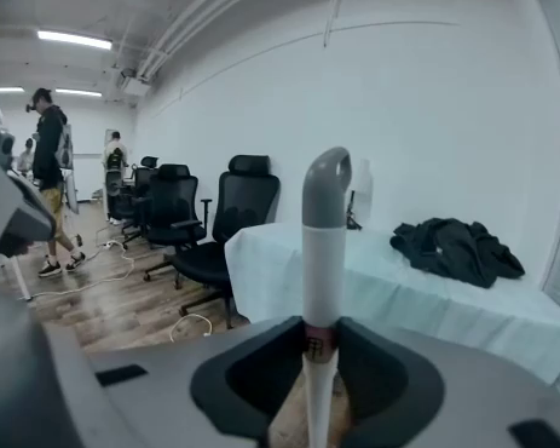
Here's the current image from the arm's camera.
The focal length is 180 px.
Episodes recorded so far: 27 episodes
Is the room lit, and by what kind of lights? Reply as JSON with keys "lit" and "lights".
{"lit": true, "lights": "ceiling strip lights"}

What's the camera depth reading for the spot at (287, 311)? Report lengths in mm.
622 mm

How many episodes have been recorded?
27 episodes

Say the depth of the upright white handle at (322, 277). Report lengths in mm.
91 mm

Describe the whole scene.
A gripper holds an upright white and grey object in front of a table draped with a pale cloth, on which a dark garment lies crumpled. Black office chairs line the white wall, and a few people stand further back in the room. The floor looks like wood planks, with pale cables running across it.

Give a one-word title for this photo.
Workspace

